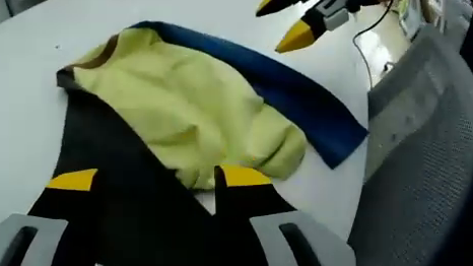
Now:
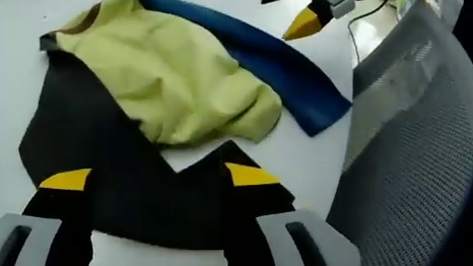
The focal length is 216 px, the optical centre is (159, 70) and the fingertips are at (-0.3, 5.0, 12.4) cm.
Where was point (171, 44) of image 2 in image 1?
[196, 81]
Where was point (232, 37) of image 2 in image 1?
[254, 71]
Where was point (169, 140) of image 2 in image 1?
[204, 186]
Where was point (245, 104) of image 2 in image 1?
[275, 145]
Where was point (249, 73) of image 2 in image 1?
[273, 109]
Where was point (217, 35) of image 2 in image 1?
[240, 70]
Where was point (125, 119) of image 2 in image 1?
[160, 167]
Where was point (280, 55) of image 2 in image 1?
[299, 87]
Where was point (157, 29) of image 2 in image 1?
[181, 66]
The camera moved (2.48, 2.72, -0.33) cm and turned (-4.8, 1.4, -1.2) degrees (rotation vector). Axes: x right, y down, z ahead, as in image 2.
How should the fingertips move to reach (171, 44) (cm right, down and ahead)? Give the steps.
In image 1: (196, 81)
Lens distortion: small
Without the rotation = (196, 81) rotated by (4.8, -1.4, 1.2) degrees = (191, 64)
Parallax in x = 191 - 171 = 20 px
Pixels from centre = 191 - 159 = 32 px
Depth = (focal length * move right - pixels from centre * move ahead) / parallax = (216 * 2.48 - 32 * (-0.33)) / 20 = (535.68 - (-10.56)) / 20 = 546.24 / 20 = 27.3 cm
Right of the camera = (x - centre x) * depth / focal length = (171 - 159) * 27.3 / 216 = 1.5 cm
Down from the camera = (y - centre y) * depth / focal length = (44 - 70) * 27.3 / 216 = -3.3 cm
Offset = (right, down, depth) - fingertips = (1.5, -3.3, 27.3) - (-0.3, 5.0, 12.4) = (1.8, -8.3, 14.9) cm
If I closed now, would that point be between the fingertips? no
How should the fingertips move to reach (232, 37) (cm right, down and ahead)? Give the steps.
In image 1: (254, 71)
Lens distortion: too large to triangulate
Depth ~ 28.3 cm
Right of the camera ~ 10.1 cm
Down from the camera ~ -4.6 cm
Offset = (right, down, depth) - fingertips = (10.1, -4.6, 28.3) - (-0.3, 5.0, 12.4) = (10.4, -9.6, 15.9) cm
If I closed now, would that point be between the fingertips? no
